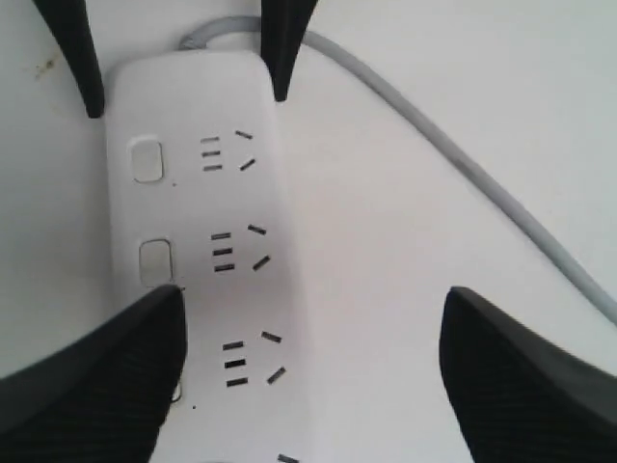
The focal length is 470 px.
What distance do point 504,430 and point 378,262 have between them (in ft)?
0.43

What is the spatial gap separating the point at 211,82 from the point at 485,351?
158 millimetres

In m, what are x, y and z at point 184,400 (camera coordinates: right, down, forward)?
(-0.044, 0.067, 0.171)

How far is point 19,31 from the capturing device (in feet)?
0.77

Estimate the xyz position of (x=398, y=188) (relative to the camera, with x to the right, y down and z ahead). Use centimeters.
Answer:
(4.4, -1.2, 23.0)

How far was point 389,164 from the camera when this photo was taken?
0.23 m

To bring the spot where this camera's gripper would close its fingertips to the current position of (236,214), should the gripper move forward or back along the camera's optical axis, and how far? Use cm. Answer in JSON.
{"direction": "forward", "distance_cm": 7.1}

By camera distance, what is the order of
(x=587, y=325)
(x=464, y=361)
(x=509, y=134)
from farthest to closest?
(x=509, y=134), (x=587, y=325), (x=464, y=361)

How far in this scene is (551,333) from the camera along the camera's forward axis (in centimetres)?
21.7

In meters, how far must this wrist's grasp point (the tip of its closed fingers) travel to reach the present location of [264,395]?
0.07

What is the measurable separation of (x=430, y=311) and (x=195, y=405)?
0.354 feet

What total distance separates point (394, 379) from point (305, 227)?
7.7 cm

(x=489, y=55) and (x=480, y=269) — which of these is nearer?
(x=480, y=269)

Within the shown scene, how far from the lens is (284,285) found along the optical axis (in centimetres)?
18.6

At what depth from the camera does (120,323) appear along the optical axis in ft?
0.31

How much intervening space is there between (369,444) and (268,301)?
0.07 metres

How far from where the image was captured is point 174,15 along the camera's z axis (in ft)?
0.80

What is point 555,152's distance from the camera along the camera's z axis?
0.24m

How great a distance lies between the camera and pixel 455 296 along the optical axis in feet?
0.37

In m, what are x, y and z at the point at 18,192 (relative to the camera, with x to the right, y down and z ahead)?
(-0.127, -0.009, 0.211)

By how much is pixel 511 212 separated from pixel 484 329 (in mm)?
151

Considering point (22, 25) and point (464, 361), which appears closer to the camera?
point (464, 361)

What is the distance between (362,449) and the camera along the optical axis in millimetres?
197

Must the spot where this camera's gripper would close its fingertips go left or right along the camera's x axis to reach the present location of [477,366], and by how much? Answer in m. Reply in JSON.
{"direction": "right", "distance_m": 0.034}

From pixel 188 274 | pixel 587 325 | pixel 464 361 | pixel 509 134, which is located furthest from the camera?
pixel 509 134

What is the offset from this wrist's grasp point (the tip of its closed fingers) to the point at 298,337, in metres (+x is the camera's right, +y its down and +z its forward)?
(-0.005, 0.014, 0.062)

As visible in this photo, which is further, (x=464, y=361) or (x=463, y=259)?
(x=463, y=259)
